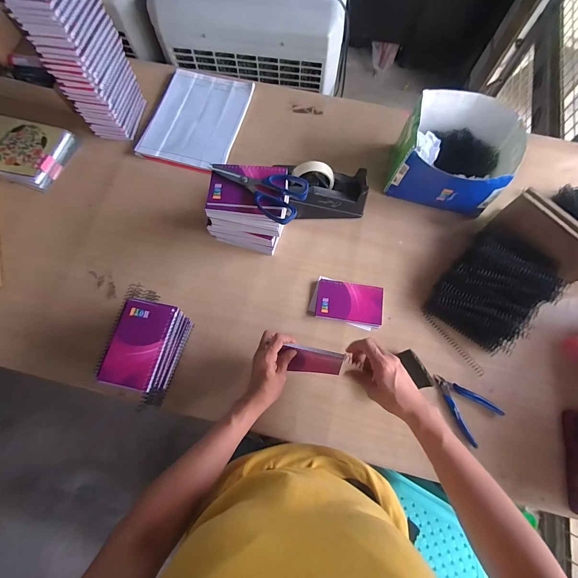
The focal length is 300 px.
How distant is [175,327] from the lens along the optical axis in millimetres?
531

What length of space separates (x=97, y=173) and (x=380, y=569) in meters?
0.889

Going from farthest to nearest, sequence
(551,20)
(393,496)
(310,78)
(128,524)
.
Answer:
(551,20), (310,78), (393,496), (128,524)

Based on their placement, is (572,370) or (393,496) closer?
(393,496)

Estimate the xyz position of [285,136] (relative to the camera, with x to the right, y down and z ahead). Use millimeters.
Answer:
(-8, -405, 799)

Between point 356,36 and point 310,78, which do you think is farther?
point 356,36

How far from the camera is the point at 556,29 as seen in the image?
1.272 meters

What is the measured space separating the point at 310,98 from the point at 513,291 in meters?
0.671

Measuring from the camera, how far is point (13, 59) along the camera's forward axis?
826 millimetres

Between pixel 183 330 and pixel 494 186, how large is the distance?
65.5 centimetres

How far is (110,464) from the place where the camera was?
4.672ft

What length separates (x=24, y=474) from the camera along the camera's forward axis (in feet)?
4.474

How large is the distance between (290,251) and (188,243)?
0.221m

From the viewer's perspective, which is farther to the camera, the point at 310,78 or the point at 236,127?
the point at 310,78

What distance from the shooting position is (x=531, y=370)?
579mm

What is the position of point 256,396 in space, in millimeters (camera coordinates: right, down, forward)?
(-51, 169, 471)

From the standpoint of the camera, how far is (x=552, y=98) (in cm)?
113.8

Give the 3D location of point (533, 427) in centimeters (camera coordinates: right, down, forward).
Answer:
(45.2, 25.7, 55.6)

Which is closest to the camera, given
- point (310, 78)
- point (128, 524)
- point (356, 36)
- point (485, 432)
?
point (128, 524)

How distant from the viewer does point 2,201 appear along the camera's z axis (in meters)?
0.737

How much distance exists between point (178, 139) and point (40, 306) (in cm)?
49.8

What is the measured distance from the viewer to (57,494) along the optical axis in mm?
1338

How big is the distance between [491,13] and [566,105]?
1.397m
